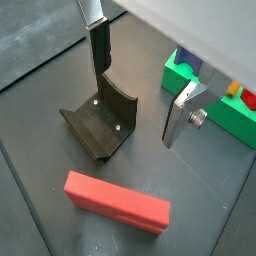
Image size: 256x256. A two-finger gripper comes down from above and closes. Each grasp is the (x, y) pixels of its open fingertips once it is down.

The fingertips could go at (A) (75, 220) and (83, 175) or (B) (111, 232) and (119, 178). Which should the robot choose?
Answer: B

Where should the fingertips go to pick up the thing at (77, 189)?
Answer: [[107, 227], [124, 183]]

